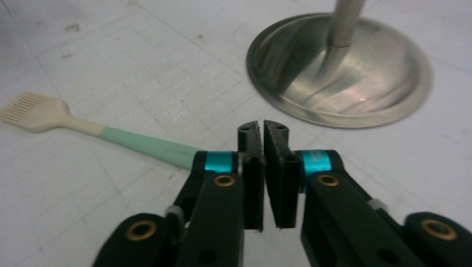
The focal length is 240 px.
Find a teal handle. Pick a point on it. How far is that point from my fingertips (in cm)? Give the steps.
Where the fingertips would meet: pixel (255, 147), depth ≈ 11.2 cm
Teal handle: pixel (174, 152), depth ≈ 15.8 cm
Ahead = object depth - fingertip depth = 15.8 - 11.2 = 4.6 cm
Right of the fingertips ≈ -4.9 cm
Down from the fingertips ≈ 0.6 cm
Distance = sqrt(ahead^2 + right^2 + down^2) = sqrt(4.6^2 + (-4.9)^2 + 0.6^2) = 6.7 cm
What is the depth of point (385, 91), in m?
0.173
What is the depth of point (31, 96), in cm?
20.1
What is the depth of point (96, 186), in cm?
15.4
